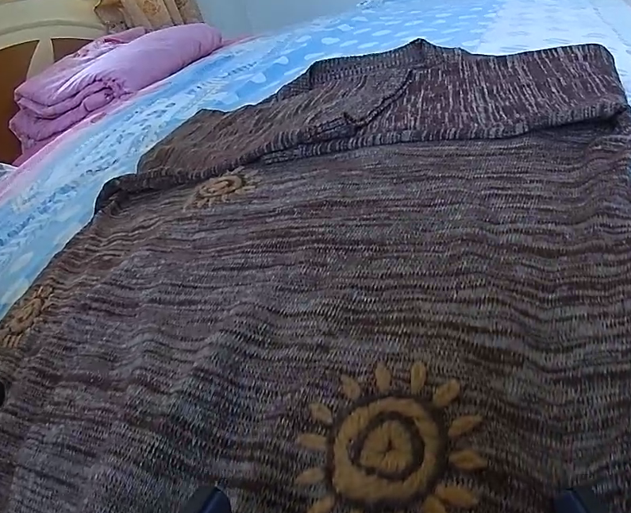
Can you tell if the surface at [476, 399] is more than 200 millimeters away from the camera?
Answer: no
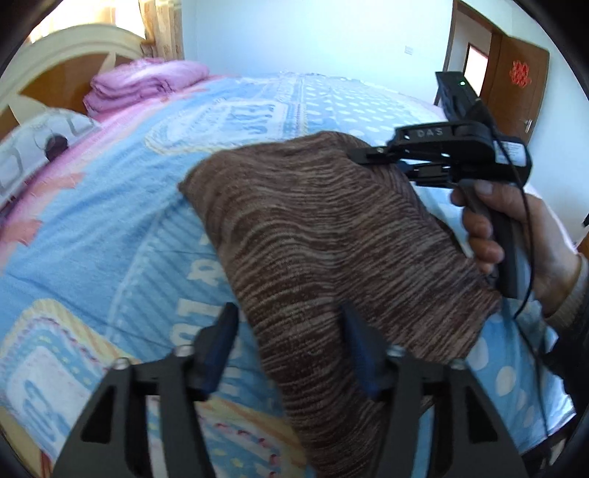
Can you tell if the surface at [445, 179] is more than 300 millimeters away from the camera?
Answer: no
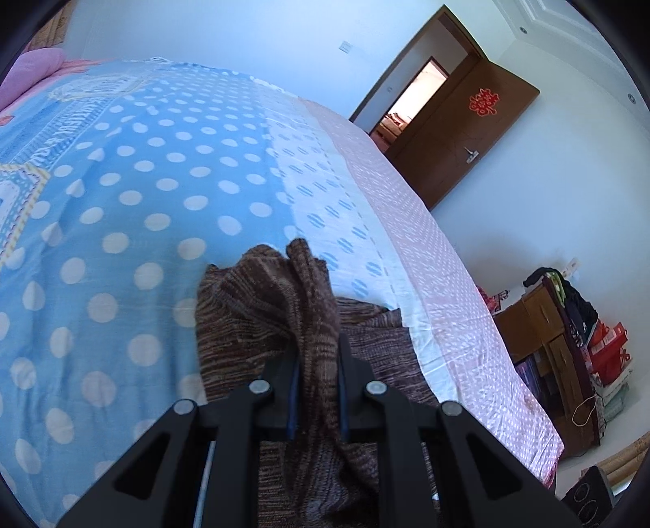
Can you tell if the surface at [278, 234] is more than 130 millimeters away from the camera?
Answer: yes
